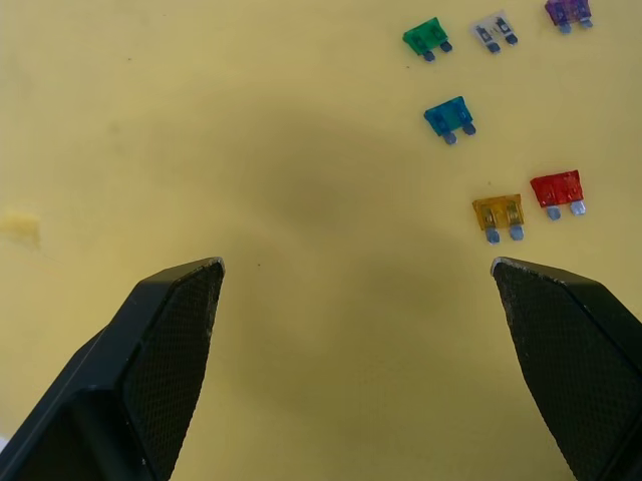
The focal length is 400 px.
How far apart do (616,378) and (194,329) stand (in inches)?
2.99

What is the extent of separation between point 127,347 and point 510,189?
0.155 metres

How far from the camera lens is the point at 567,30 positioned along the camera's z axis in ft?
0.610

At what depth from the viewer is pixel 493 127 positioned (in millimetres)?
174

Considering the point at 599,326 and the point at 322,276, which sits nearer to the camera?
the point at 599,326

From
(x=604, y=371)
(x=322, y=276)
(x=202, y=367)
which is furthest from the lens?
(x=322, y=276)

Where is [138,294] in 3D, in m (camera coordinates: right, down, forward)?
(-0.033, 0.010, 0.071)

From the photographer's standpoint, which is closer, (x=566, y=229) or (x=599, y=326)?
(x=599, y=326)

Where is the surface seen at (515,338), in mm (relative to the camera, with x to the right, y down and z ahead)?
(47, 23, 93)

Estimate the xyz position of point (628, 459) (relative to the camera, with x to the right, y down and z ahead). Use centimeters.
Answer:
(4.7, 3.3, 5.9)

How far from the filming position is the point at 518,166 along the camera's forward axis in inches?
6.54

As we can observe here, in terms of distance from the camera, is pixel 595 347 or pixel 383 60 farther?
pixel 383 60

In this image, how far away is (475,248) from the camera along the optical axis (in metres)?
0.155

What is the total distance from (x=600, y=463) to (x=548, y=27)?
0.651 feet

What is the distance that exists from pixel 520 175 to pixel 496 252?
0.121 ft

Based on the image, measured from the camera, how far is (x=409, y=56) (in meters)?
0.192

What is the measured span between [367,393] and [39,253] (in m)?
0.162

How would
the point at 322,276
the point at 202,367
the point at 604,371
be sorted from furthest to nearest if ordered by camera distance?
the point at 322,276
the point at 202,367
the point at 604,371

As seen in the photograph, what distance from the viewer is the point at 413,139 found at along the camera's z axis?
0.577ft

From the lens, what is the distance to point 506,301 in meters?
0.097

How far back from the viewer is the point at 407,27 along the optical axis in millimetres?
198

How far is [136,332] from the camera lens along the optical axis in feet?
0.207

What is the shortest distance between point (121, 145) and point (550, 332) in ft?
0.642
